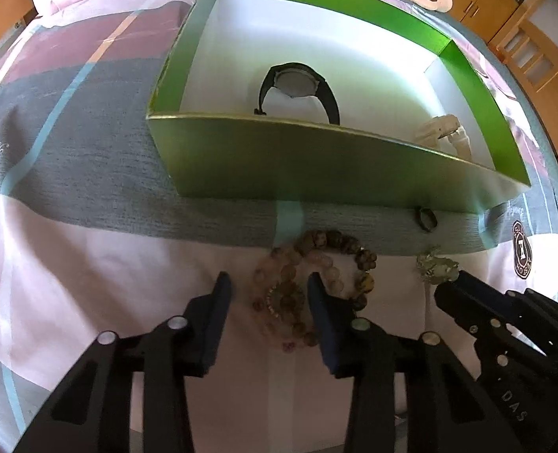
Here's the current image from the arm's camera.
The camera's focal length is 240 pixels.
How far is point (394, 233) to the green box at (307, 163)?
0.094 meters
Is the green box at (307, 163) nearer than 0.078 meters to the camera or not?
no
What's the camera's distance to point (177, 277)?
0.118 meters
